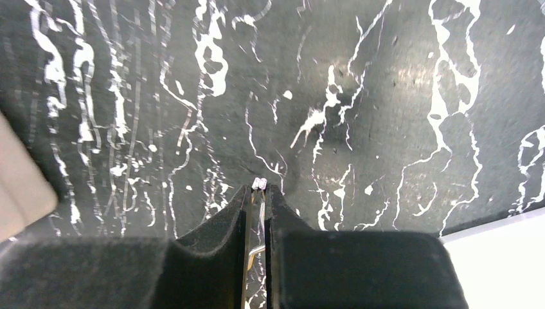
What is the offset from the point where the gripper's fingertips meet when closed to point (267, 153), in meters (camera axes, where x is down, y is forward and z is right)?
(-0.021, 0.070, 0.003)

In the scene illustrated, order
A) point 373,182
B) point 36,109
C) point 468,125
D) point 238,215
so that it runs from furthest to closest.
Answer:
1. point 36,109
2. point 373,182
3. point 468,125
4. point 238,215

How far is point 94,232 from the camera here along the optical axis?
0.318 m

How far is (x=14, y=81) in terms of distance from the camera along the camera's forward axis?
11.08 inches

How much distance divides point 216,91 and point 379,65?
0.390ft

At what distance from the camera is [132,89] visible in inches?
9.47

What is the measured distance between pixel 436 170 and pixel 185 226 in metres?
0.221

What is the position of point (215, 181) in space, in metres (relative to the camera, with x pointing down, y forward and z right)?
(0.021, 0.243, -0.050)

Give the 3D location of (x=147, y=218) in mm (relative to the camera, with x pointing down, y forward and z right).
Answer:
(63, 284, -128)

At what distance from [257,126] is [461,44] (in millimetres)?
139

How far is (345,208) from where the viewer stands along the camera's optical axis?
214 mm

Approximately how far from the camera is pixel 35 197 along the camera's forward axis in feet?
0.950

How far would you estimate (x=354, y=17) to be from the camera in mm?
172

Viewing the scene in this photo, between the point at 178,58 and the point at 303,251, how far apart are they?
219 mm

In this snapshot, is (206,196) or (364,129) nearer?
(364,129)

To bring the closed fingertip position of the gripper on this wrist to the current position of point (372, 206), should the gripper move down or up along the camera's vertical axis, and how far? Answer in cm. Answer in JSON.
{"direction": "down", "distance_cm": 1.9}

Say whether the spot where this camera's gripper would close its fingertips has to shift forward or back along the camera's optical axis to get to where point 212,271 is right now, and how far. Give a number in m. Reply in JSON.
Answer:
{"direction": "back", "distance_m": 0.099}

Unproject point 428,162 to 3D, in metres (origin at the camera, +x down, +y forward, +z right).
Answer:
(0.003, 0.185, 0.104)

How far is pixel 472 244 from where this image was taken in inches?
7.20

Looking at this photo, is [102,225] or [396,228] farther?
[102,225]

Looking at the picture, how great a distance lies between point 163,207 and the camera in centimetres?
27.2

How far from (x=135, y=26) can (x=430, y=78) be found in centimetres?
22.0

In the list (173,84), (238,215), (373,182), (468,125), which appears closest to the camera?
(238,215)

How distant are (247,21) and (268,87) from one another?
0.153 ft

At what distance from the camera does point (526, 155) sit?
16.7 centimetres

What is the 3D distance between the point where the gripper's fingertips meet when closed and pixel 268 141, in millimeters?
73
